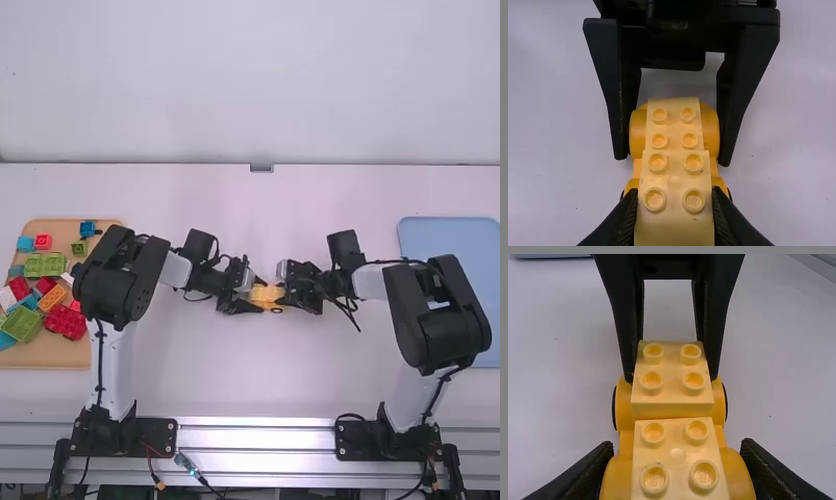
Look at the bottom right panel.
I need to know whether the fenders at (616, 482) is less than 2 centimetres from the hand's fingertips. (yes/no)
No.
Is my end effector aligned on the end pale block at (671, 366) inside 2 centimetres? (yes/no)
No.
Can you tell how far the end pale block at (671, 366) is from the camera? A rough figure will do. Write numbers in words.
Nine centimetres.
